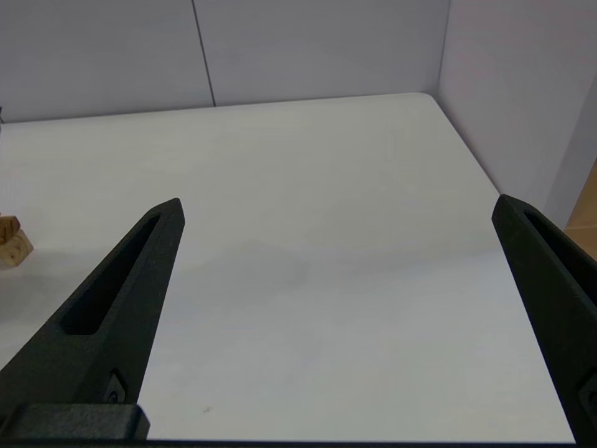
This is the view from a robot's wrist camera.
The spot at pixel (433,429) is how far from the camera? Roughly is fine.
about 25 centimeters
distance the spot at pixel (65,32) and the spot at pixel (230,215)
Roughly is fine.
about 45 centimeters
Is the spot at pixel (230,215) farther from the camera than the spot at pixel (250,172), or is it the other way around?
the spot at pixel (250,172)
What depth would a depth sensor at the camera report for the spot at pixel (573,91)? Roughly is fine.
about 31 centimeters
